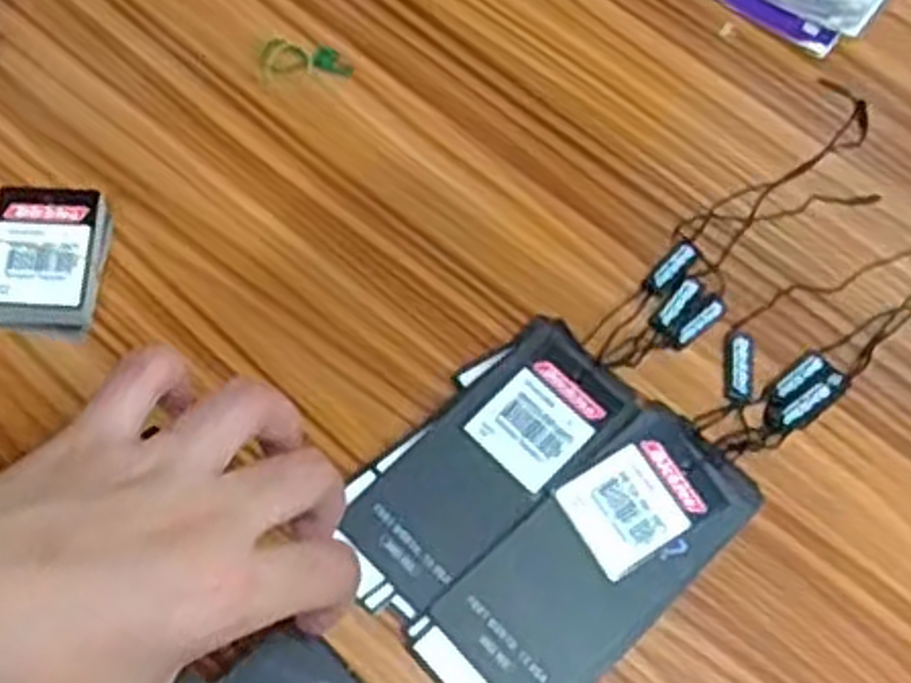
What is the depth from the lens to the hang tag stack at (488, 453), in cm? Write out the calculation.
Edge pixels: (357, 599), (600, 369)
True size across the view ≈ 11.9 cm
Size in the image = √((600 − 357)² + (599 − 369)²) = 335 px
Focal length ≈ 1150 px
Depth = focal length × true size / size in the image = 1150 × 11.9 / 335 = 40.9 cm
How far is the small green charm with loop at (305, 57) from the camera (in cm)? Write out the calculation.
Edge pixels: (258, 59), (351, 63)
True size across the view ≈ 4.0 cm
Size in the image = √((351 − 258)² + (63 − 59)²) = 93 px
Depth = focal length × true size / size in the image = 1150 × 4.0 / 93 = 49.5 cm
